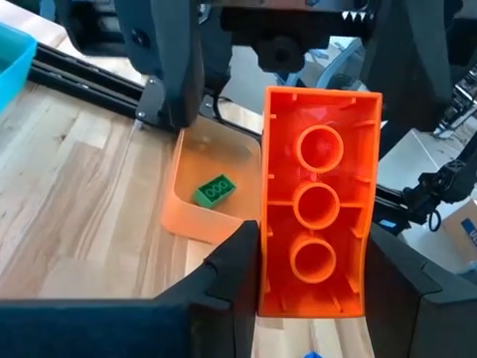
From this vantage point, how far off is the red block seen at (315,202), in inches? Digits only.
3.7
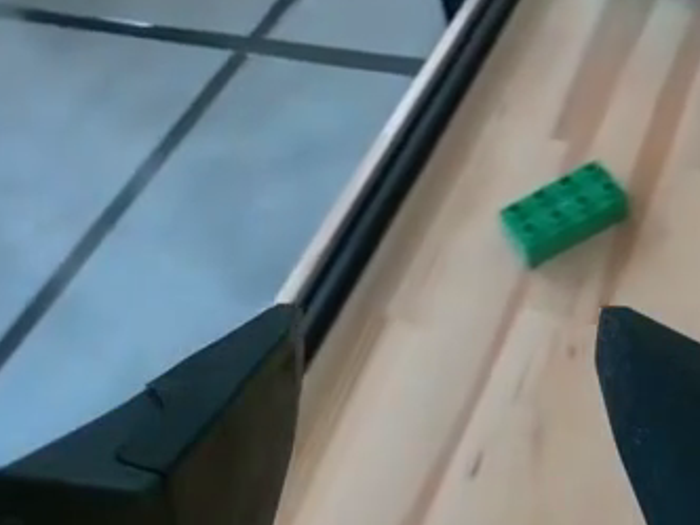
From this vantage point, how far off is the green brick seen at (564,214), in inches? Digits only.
14.5
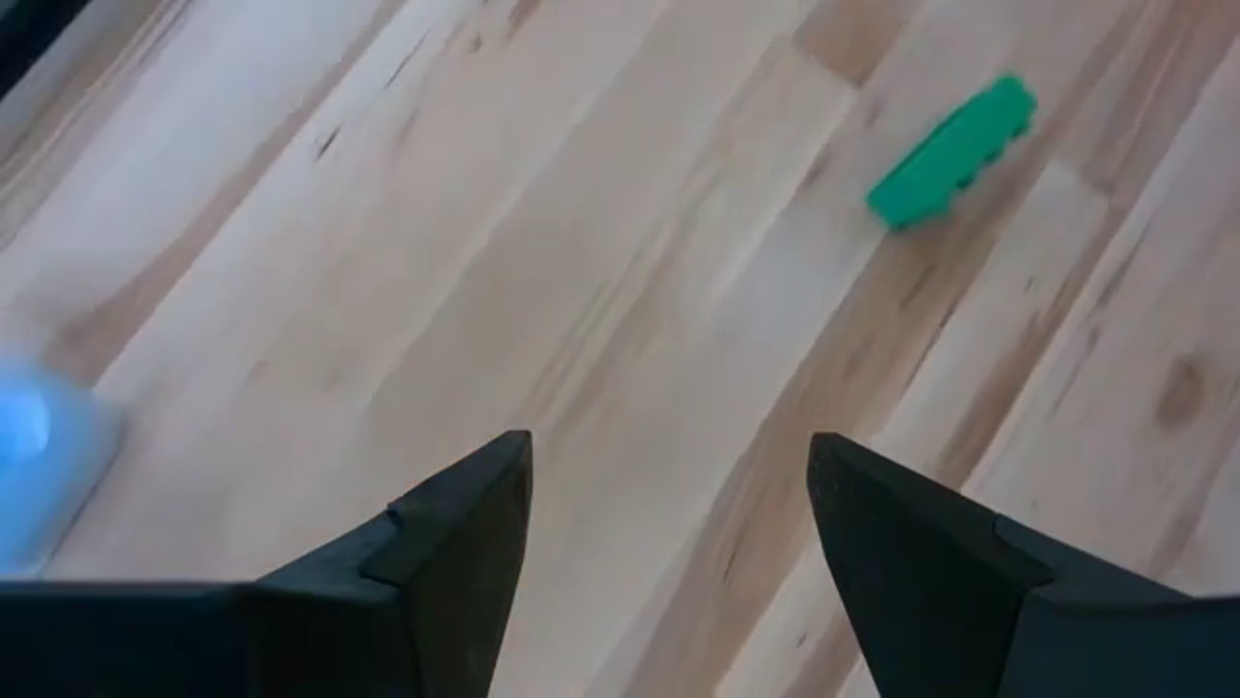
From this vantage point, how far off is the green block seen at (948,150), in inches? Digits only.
9.7
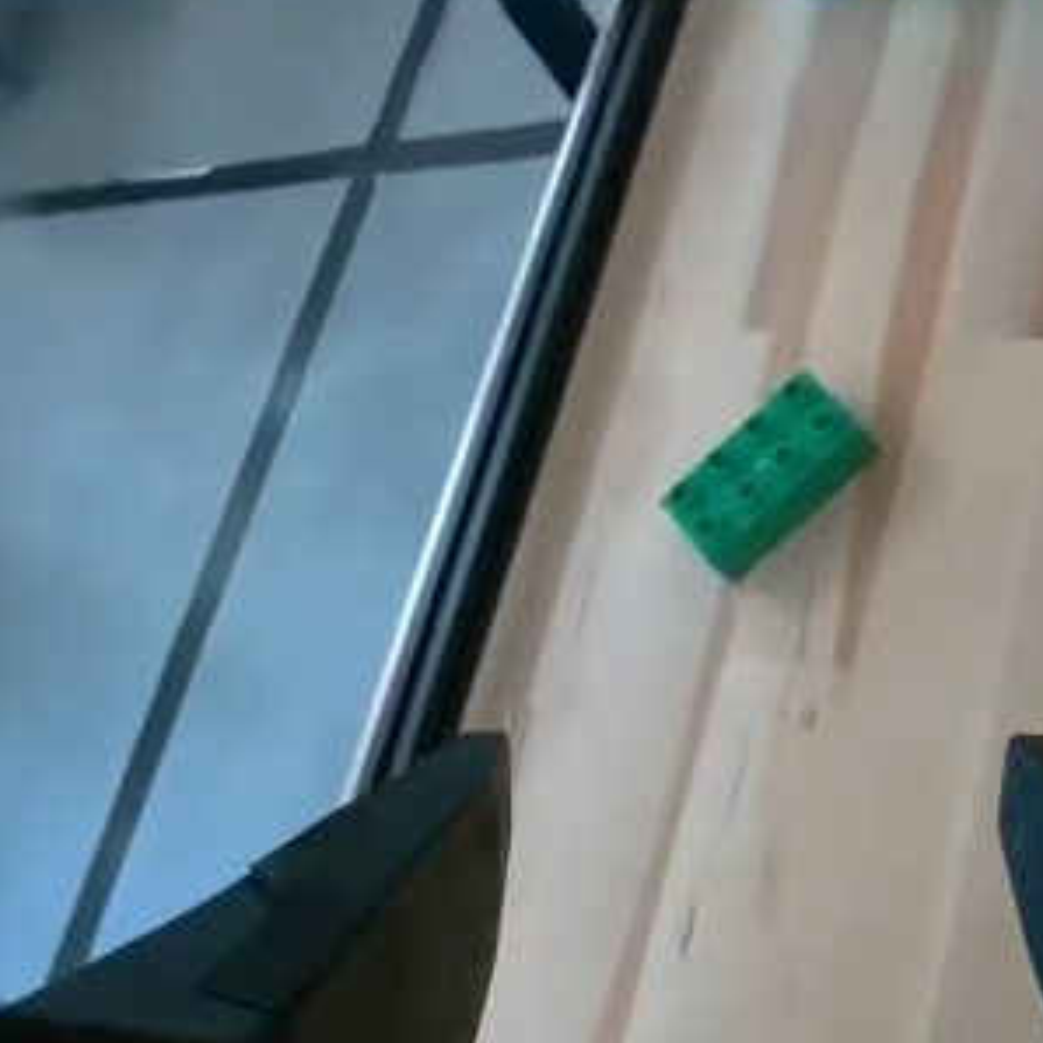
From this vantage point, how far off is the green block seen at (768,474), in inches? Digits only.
14.2
